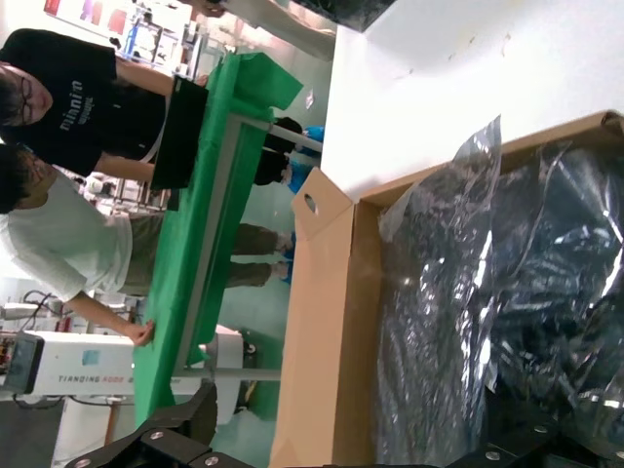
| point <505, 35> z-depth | 27.3 cm |
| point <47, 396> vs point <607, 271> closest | point <607, 271> |
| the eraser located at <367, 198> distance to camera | not in this picture |
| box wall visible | yep |
